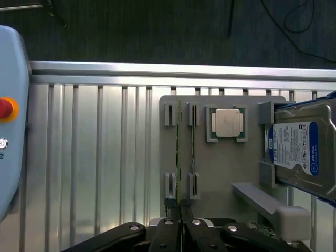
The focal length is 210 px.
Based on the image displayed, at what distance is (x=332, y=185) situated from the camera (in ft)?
0.658

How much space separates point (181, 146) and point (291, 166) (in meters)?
0.153

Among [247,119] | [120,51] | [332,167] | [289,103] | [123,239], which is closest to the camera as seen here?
[123,239]

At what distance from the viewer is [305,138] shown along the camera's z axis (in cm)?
23.7

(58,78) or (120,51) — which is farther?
(120,51)

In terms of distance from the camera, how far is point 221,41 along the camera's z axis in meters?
1.199

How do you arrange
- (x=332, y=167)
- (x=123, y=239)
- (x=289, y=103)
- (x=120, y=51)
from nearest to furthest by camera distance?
(x=123, y=239) < (x=332, y=167) < (x=289, y=103) < (x=120, y=51)

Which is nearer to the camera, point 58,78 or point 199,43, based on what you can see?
point 58,78

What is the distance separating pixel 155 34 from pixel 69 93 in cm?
98.0

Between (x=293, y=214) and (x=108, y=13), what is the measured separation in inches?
51.65

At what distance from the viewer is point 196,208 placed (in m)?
0.327

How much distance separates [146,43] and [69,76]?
3.059 feet

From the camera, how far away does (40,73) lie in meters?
0.336

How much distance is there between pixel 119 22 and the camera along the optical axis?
3.855 ft

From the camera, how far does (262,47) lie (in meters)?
1.209

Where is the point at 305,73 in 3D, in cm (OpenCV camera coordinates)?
(23.4, -9.4, 34.7)

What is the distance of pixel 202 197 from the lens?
1.078ft

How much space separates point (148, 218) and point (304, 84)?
0.344m

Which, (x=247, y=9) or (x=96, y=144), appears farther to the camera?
(x=247, y=9)

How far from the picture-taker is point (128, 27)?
3.860ft

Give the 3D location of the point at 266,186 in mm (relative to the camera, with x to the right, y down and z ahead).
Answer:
(160, 94, 333)

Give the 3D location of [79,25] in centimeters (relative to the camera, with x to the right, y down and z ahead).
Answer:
(-50.1, -58.6, 116.5)

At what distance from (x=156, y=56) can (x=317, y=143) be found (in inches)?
42.40
